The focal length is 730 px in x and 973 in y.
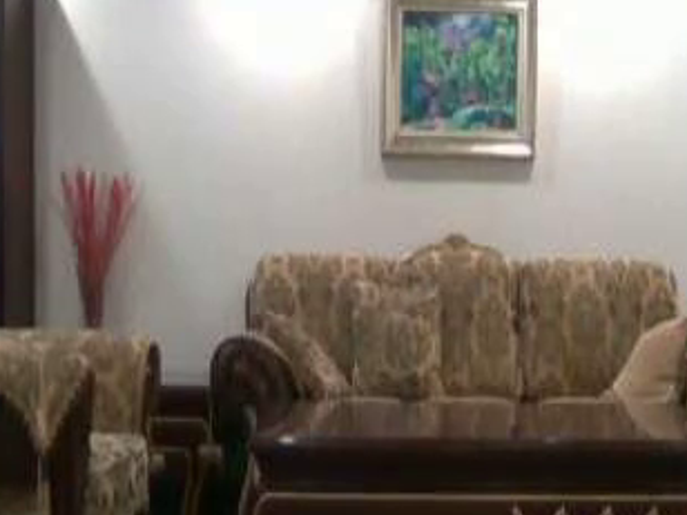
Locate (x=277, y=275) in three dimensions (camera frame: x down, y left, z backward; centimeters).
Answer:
(6.4, 31.4, -337.3)

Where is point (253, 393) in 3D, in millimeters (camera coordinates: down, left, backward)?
(392, 352, -2742)

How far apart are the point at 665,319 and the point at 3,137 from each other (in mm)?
3126

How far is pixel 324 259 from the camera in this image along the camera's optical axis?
3.414 metres

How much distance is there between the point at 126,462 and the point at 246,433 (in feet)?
2.899

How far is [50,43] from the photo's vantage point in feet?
12.090

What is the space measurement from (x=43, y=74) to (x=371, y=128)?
1681mm

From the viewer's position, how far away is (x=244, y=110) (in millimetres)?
3722

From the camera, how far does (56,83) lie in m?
3.673

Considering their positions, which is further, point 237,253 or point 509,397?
point 237,253

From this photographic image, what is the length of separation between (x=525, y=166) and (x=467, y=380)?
3.159ft

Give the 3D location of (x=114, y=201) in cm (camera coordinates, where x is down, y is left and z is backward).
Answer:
(-20.8, 114.5, -357.3)

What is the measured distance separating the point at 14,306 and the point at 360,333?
1657mm

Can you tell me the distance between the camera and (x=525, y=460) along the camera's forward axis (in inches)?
64.95

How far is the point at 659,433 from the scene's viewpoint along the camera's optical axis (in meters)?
1.736

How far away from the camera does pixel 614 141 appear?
3.821m

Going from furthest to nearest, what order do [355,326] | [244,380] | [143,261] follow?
1. [143,261]
2. [355,326]
3. [244,380]

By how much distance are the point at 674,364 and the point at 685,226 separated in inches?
38.62

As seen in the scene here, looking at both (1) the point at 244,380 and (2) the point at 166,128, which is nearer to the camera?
(1) the point at 244,380

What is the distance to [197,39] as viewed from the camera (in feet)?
12.239

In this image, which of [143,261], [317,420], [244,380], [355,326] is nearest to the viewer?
[317,420]

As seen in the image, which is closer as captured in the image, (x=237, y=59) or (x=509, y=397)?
(x=509, y=397)

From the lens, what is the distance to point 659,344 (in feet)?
10.335
